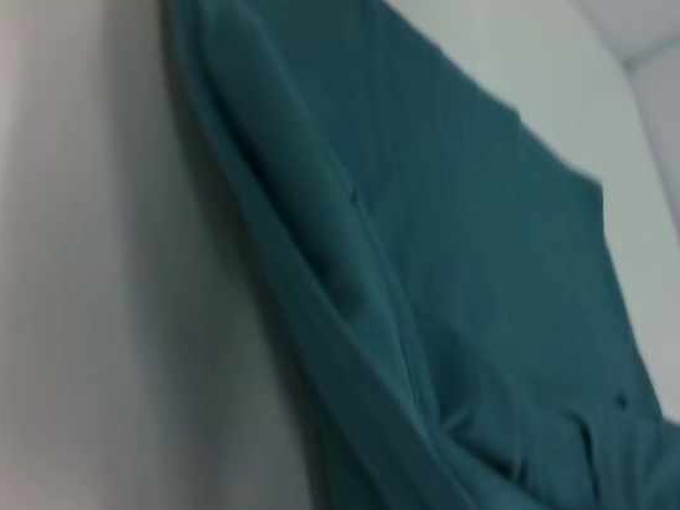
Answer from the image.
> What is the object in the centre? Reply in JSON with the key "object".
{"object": "teal fabric"}
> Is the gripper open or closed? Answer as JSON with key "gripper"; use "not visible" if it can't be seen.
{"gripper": "not visible"}
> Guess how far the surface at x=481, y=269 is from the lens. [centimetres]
about 46.3 centimetres
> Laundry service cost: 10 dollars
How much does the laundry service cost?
The laundry service costs 10 dollars.
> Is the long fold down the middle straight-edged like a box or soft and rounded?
It is soft and rounded, like a long ridge.
